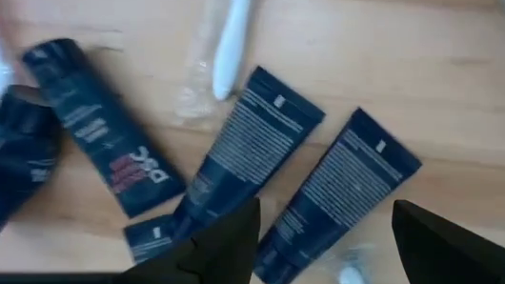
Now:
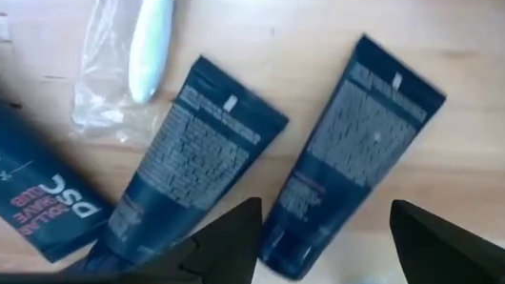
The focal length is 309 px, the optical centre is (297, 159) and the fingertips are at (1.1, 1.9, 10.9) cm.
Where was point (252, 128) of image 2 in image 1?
[296, 120]
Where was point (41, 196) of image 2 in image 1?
[130, 163]
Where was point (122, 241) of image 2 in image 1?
[196, 206]
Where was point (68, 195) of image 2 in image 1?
[147, 163]
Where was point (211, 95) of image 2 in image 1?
[265, 95]
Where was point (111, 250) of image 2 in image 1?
[188, 212]
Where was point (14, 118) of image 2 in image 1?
[116, 104]
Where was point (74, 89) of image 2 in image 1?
[178, 88]
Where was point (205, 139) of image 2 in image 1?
[260, 129]
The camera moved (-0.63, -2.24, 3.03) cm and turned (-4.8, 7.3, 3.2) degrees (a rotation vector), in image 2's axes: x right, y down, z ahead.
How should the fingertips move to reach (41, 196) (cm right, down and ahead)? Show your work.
Same point in image 1: (130, 163)
Lens distortion: small
Corrected for the turn = (130, 163) rotated by (4.8, -7.3, -3.2) degrees = (75, 148)
Shift in y = 148 - 196 = -48 px
Pixels from centre = 148 - 159 = -11 px
Depth = (focal length * move down - pixels from centre * move ahead) / shift = (309 * (-2.24) - (-11) * 3.03) / (-48) = (-692.16 - (-33.33)) / (-48) = -658.83 / (-48) = 13.7 cm
Right of the camera ≈ -11.5 cm
Down from the camera ≈ 1.7 cm
Offset = (right, down, depth) - fingertips = (-11.5, 1.7, 13.7) - (1.1, 1.9, 10.9) = (-12.6, -0.2, 2.8) cm
If I closed now, would that point be between the fingertips? no
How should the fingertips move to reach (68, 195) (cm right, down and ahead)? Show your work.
Same point in image 1: (147, 163)
Lens distortion: small
Corrected for the turn = (147, 163) rotated by (4.8, -7.3, -3.2) degrees = (94, 147)
Shift in y = 147 - 195 = -48 px
Pixels from centre = 147 - 159 = -12 px
Depth = (focal length * move down - pixels from centre * move ahead) / shift = (309 * (-2.24) - (-12) * 3.03) / (-48) = (-692.16 - (-36.36)) / (-48) = -655.8 / (-48) = 13.7 cm
Right of the camera ≈ -10.3 cm
Down from the camera ≈ 1.7 cm
Offset = (right, down, depth) - fingertips = (-10.3, 1.7, 13.7) - (1.1, 1.9, 10.9) = (-11.4, -0.2, 2.8) cm
If I closed now, would that point be between the fingertips? no
